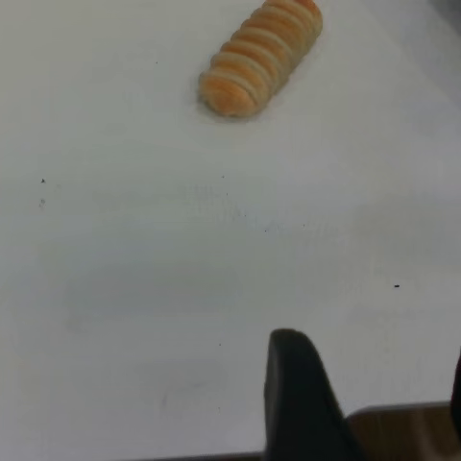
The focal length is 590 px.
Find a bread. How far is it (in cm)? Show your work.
Location: (253, 66)
Endpoints: (235, 32), (287, 76)
Apparent span = sqrt((287 - 235)^2 + (76 - 32)^2) = 68 px
Actual span ≈ 6.2 cm
Depth = focal length * actual span / apparent span = 590 * 6.2 / 68 = 53.8 cm
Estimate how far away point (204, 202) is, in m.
0.497
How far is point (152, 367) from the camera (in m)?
0.434
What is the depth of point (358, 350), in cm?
43.7
